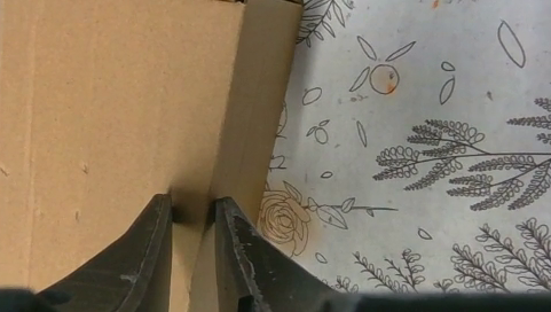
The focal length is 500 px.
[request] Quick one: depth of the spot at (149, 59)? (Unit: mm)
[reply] Roughly 139 mm.
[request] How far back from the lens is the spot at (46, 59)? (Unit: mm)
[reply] The spot at (46, 59) sits about 154 mm away.
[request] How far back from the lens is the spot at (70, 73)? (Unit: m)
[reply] The spot at (70, 73) sits about 0.151 m away.
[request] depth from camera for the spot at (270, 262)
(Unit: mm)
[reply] Its depth is about 95 mm.
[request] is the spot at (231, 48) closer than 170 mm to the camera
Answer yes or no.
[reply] yes
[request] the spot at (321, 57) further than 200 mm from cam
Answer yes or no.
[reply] no
